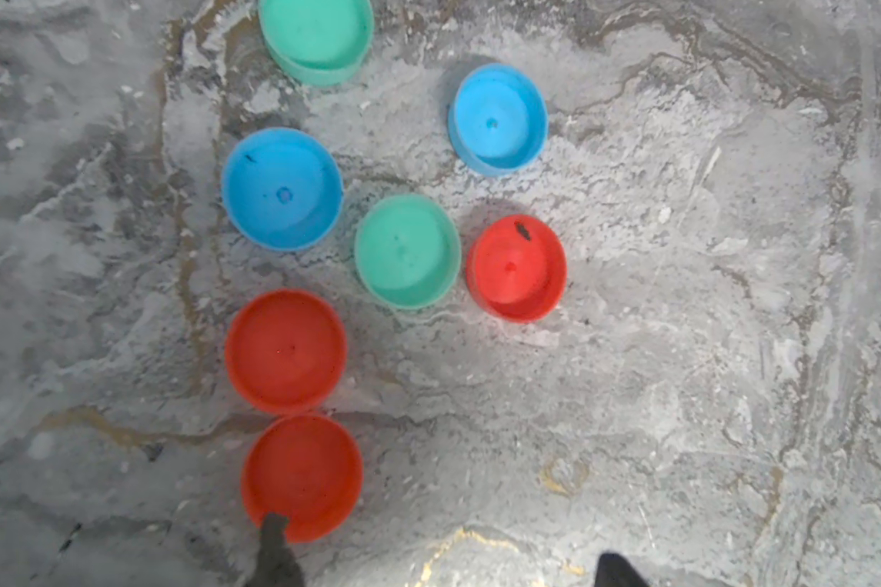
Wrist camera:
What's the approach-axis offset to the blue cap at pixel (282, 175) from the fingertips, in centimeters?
Approx. 5.9 centimeters
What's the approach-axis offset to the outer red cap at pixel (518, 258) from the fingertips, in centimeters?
Approx. 6.7 centimeters
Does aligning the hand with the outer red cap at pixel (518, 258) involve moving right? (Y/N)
Y
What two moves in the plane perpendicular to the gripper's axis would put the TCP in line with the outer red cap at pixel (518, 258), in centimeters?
1.9 centimeters right, 3.2 centimeters up
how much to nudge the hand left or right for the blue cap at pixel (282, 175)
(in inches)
1.5 inches left
